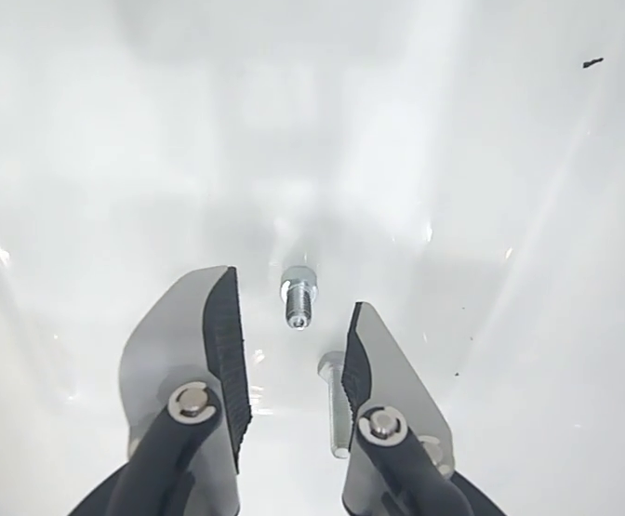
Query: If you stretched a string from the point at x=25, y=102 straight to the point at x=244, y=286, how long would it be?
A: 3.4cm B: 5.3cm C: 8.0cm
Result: C
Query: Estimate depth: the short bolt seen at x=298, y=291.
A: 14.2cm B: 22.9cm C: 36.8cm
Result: A
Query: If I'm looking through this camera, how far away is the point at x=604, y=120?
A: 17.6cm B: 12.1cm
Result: B
